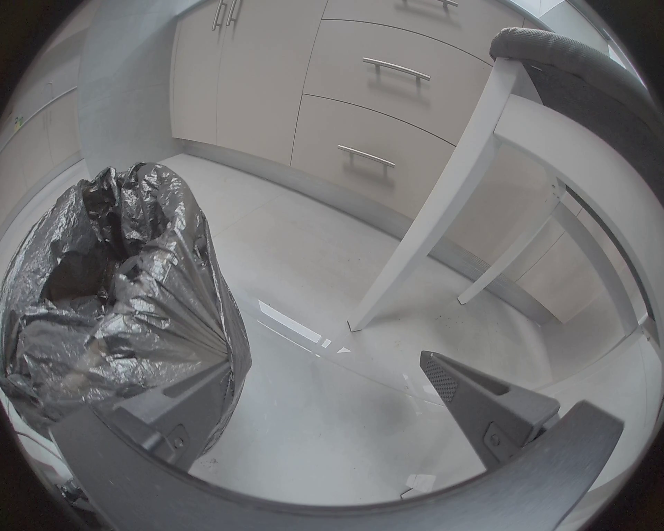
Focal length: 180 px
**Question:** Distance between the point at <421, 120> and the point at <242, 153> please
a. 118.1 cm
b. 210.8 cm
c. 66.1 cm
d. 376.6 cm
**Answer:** c

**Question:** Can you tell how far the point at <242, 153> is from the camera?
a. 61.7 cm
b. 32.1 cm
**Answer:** a

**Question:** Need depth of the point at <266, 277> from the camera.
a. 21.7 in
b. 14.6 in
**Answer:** b

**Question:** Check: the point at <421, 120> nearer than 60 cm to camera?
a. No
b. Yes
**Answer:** b

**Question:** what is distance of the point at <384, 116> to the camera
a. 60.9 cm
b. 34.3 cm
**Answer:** b

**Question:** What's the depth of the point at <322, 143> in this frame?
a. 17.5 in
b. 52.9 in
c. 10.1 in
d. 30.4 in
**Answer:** a

